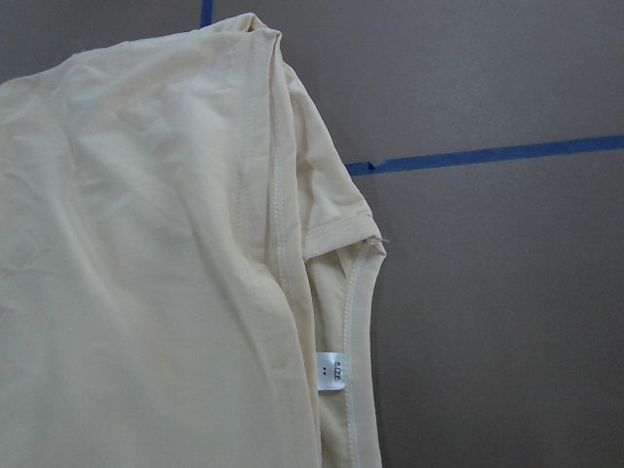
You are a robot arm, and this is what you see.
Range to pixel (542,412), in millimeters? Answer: I'd estimate 238 millimeters.
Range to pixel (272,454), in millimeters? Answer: I'd estimate 245 millimeters.
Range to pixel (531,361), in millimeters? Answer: I'd estimate 249 millimeters.
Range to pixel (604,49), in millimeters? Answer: I'd estimate 320 millimeters.
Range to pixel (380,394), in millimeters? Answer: I'd estimate 253 millimeters.
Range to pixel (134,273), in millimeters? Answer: I'd estimate 303 millimeters.
